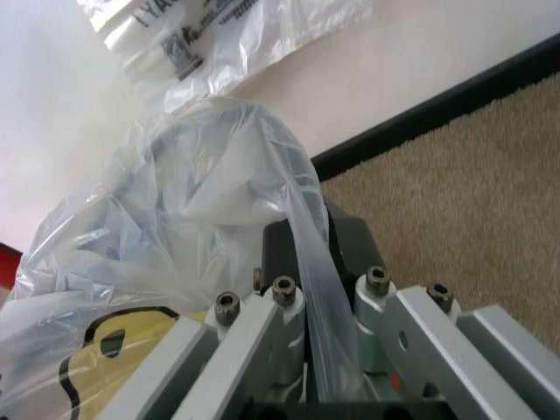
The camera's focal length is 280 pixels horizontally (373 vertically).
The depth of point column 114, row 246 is 166mm.
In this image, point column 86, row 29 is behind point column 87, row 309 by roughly 209mm.
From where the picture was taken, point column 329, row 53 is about 390mm away.
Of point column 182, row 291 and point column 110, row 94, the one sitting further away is point column 110, row 94.
